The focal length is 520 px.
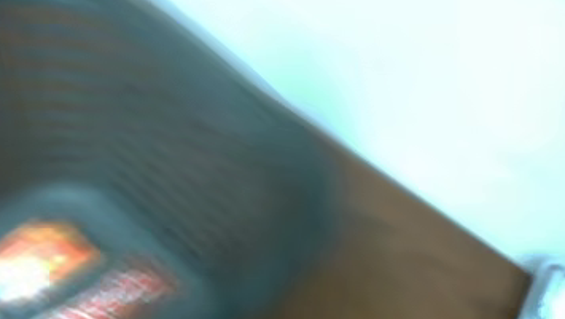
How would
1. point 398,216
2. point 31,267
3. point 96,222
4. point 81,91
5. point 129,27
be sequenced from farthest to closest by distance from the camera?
point 398,216, point 96,222, point 31,267, point 81,91, point 129,27

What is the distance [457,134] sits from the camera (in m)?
0.63

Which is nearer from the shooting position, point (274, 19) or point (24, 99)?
point (24, 99)

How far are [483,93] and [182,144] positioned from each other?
1.163ft

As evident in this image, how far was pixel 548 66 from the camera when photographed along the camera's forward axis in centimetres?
52.5

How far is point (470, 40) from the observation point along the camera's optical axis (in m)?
0.56

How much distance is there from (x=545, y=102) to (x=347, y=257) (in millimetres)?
299

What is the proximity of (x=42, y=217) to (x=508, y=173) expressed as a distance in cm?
53.0

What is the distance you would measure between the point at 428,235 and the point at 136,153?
16.44 inches

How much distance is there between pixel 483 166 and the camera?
639 mm

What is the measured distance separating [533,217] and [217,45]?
1.617 feet

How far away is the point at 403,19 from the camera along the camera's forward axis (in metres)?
0.59

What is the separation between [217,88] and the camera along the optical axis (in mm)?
376

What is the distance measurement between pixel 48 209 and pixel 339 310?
32.9cm

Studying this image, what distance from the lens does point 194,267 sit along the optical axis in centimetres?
54.0

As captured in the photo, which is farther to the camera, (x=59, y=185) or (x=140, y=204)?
(x=59, y=185)

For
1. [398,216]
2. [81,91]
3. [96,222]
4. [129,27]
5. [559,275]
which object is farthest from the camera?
[398,216]

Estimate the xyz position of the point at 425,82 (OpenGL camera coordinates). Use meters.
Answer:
(0.173, 0.093, -0.616)

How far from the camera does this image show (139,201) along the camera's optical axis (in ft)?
1.71

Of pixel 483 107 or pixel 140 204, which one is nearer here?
pixel 140 204

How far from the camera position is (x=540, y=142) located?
0.58m

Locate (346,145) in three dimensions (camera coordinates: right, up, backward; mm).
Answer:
(93, 19, -744)

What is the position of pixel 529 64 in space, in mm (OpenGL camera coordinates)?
(266, 103, -536)
